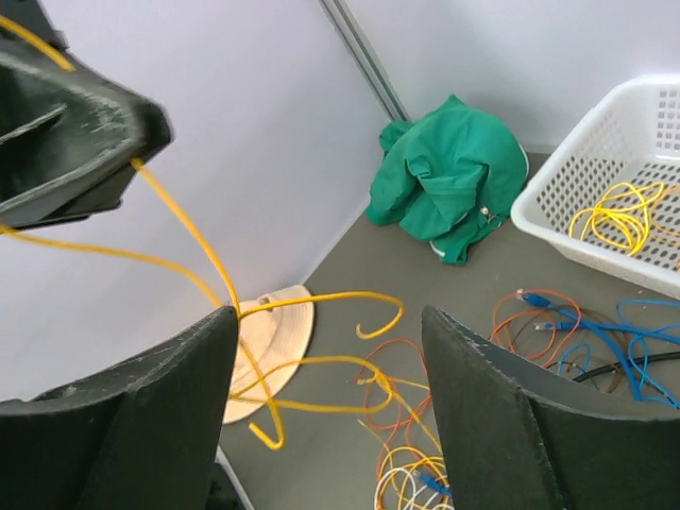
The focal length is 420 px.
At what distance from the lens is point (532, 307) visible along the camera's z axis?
1.742ft

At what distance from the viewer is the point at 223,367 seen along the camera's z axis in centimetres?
12.6

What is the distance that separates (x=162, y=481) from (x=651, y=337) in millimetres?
510

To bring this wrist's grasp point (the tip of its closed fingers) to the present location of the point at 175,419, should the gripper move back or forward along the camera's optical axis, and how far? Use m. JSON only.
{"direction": "back", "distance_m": 0.061}

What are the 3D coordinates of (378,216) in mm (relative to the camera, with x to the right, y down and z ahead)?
(72, -78, 773)

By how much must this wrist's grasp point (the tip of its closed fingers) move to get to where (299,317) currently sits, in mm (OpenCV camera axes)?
(-69, 84, 593)

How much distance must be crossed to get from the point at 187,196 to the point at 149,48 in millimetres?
234

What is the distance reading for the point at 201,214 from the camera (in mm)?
748

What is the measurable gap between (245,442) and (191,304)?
0.275 metres

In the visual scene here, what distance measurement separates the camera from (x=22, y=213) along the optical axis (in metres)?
0.153

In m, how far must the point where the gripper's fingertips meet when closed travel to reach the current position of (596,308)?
0.456

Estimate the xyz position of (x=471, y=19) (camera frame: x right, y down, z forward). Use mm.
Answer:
(197, -359, 619)

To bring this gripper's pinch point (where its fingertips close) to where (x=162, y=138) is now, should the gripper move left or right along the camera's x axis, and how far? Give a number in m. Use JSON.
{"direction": "left", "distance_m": 0.055}

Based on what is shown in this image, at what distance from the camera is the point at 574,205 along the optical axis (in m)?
0.542

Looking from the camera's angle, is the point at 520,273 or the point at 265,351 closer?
the point at 520,273

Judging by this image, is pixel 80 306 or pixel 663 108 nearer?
pixel 663 108

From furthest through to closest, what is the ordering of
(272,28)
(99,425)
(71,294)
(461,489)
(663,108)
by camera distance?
(272,28)
(71,294)
(663,108)
(461,489)
(99,425)

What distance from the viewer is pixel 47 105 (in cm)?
13.5

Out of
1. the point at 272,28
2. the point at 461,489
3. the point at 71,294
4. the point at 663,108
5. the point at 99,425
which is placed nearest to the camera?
the point at 99,425

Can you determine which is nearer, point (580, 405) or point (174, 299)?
point (580, 405)

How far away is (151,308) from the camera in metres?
0.746

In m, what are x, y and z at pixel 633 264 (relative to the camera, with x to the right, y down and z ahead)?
(0.278, 0.005, 0.389)

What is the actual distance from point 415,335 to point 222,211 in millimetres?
416

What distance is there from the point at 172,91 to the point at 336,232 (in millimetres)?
424

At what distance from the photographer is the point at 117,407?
6.6cm

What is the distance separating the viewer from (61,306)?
0.662 meters

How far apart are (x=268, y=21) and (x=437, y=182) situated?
0.418 m
